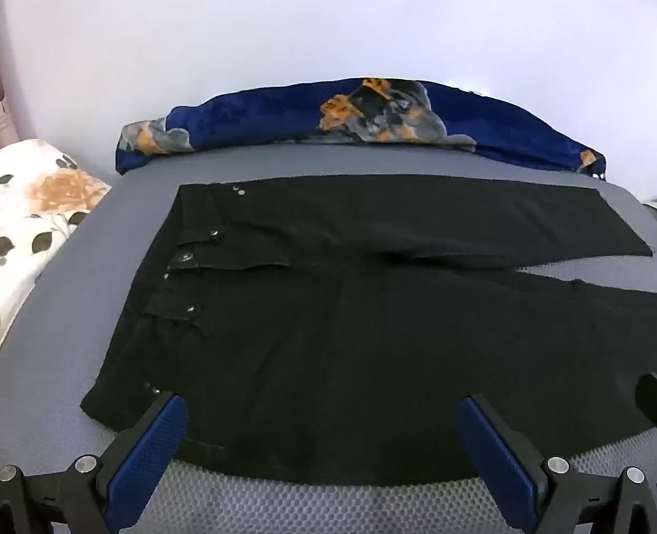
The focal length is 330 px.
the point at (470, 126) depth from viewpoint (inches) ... 20
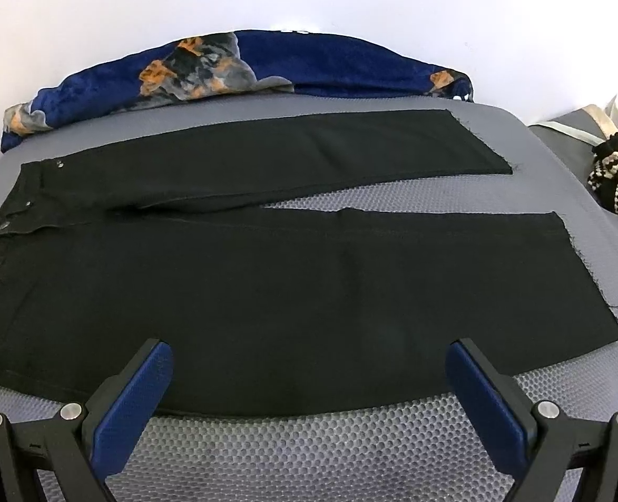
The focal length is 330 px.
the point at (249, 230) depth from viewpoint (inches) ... 12
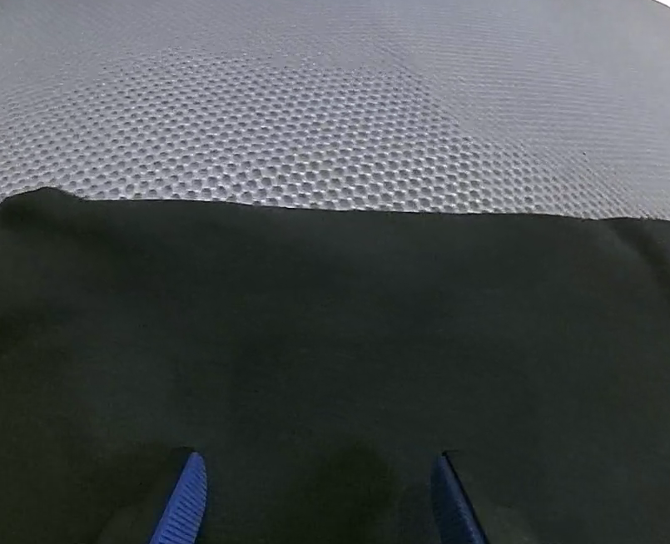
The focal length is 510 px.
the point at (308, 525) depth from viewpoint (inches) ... 5
